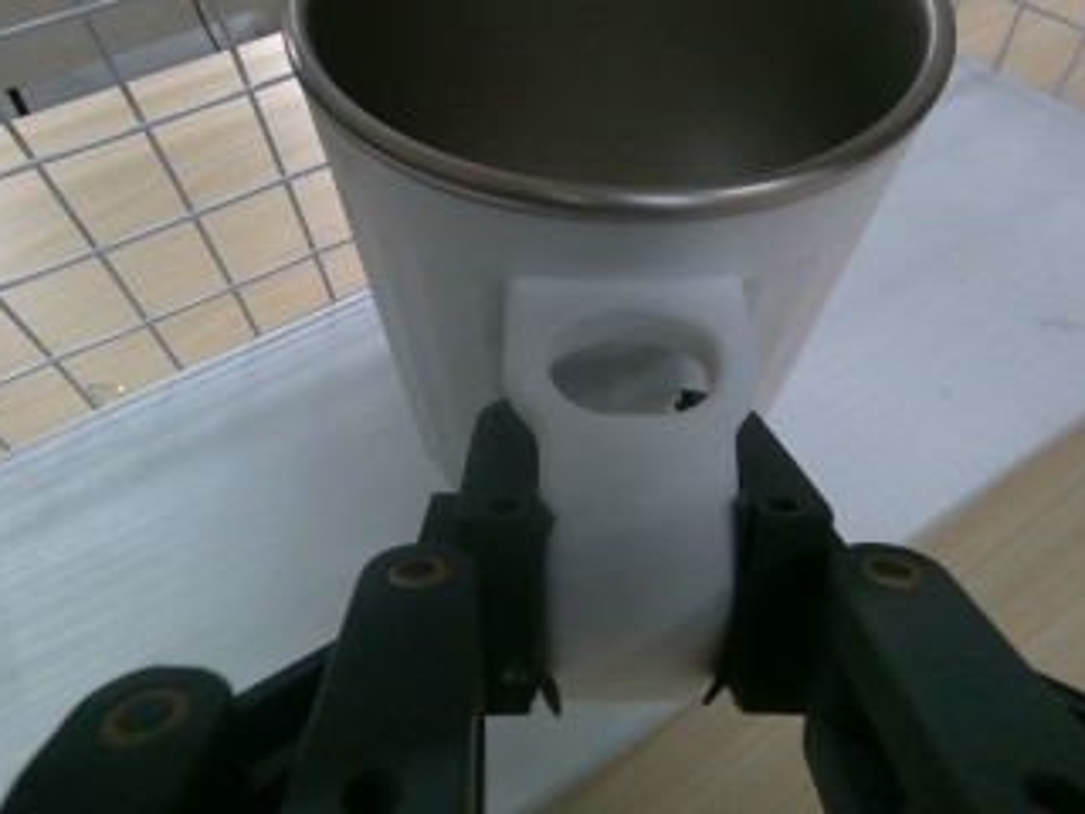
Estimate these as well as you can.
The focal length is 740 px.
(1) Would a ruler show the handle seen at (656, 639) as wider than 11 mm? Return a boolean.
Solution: True
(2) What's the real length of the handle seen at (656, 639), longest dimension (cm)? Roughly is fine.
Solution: 5
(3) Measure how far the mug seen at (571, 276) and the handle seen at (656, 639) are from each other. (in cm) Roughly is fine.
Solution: 4
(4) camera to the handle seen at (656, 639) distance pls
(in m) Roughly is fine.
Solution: 0.08
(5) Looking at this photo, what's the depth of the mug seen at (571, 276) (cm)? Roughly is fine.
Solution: 9
